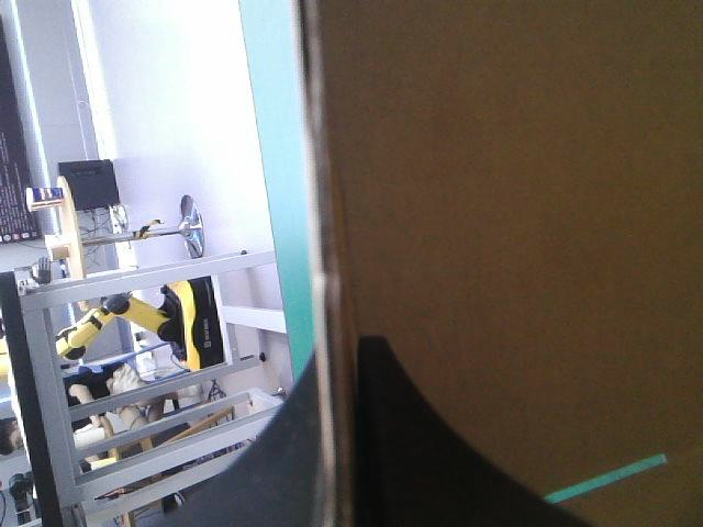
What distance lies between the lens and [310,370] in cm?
10.0

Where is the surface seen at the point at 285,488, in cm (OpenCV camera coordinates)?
(-0.7, 3.0, 6.6)

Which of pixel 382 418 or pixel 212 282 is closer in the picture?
pixel 382 418

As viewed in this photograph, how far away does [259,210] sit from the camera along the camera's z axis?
119.09 inches

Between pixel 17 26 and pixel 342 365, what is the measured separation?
18.260 feet

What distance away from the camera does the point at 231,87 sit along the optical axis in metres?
3.09

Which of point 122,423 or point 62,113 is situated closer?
point 122,423

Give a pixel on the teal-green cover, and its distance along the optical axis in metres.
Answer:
[269, 165], 0.579 metres

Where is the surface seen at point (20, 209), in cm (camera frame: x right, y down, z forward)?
(-271.3, -22.8, 455.7)

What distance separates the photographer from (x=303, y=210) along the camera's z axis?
0.53 m

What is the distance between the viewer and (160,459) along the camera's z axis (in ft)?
7.31

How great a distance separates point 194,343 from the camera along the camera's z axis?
3.60 metres

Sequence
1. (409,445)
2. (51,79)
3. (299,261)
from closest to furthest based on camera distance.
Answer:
(409,445) < (299,261) < (51,79)

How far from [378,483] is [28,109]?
5.42 m

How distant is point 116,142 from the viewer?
16.641 feet

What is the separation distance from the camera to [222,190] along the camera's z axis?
343.1 centimetres

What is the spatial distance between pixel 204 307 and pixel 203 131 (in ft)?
3.81

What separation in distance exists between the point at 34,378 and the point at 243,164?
1.58 meters
